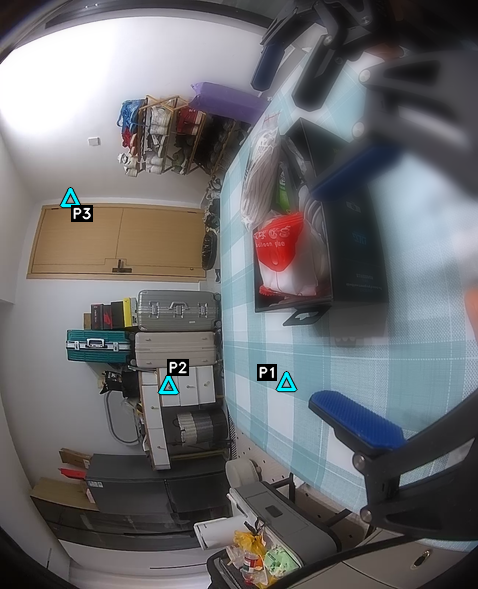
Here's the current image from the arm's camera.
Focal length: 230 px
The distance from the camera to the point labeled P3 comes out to 1.92 meters.
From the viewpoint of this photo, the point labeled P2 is 1.71 meters away.
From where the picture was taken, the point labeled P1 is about 0.31 meters away.
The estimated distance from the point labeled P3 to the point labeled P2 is 2.41 meters.
